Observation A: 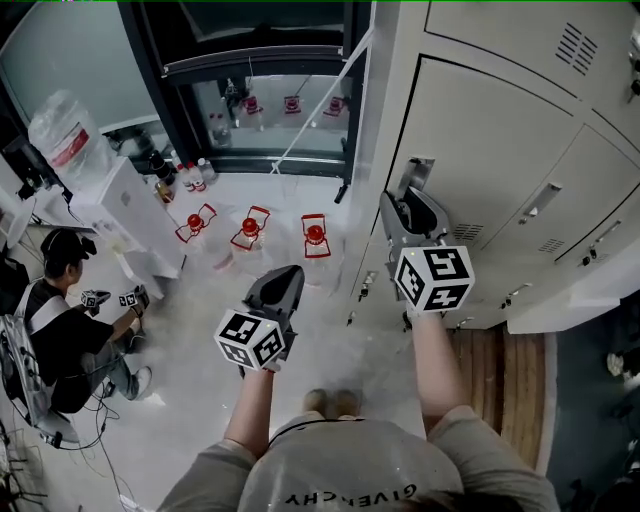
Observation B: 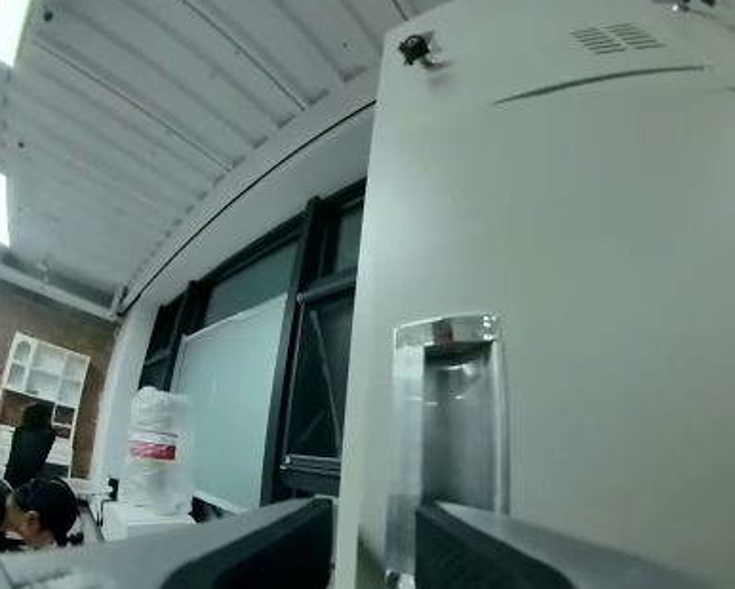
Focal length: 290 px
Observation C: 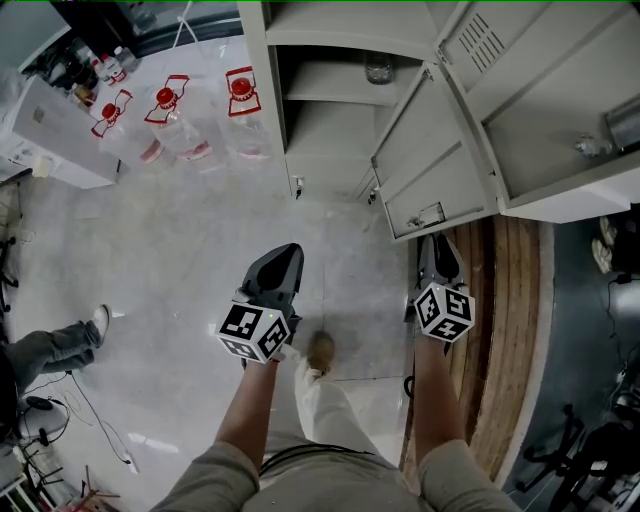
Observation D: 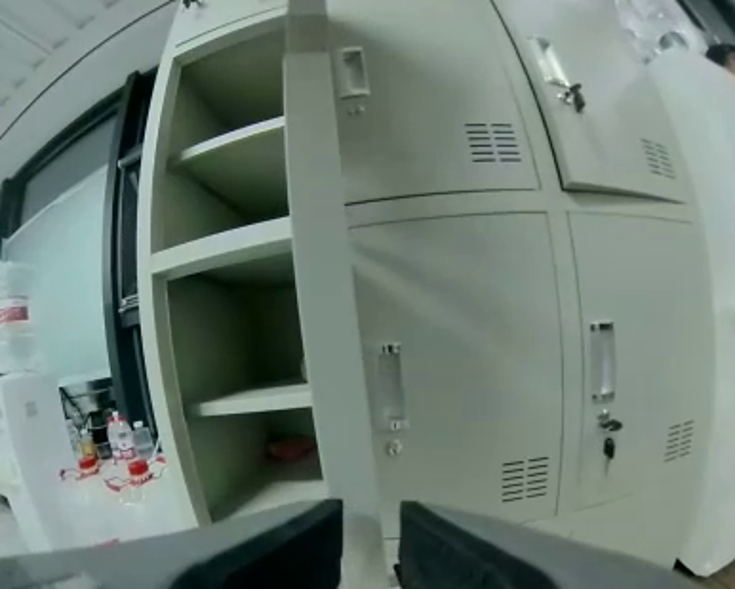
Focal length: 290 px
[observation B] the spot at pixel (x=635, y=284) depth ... 10.5 cm
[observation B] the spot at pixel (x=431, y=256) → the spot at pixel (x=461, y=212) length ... 3.1 cm
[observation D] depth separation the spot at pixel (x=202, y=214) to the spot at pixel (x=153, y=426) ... 65.0 cm
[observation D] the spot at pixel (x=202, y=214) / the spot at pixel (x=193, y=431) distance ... 42.3 cm
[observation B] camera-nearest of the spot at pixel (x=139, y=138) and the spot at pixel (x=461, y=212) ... The spot at pixel (x=461, y=212)
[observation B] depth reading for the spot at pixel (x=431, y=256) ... 15.4 cm
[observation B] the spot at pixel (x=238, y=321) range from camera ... 189.9 cm
